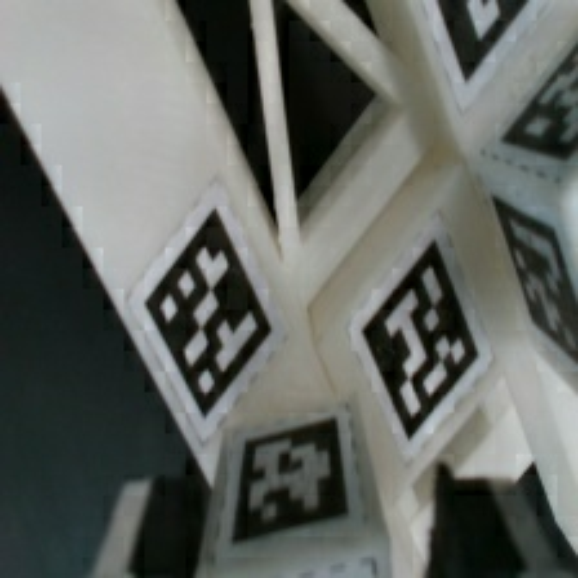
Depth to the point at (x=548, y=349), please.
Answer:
9.0cm
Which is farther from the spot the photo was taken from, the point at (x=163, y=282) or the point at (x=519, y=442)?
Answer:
The point at (x=519, y=442)
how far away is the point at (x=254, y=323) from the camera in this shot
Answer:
9.4cm
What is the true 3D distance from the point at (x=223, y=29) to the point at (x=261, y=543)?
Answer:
13.0cm
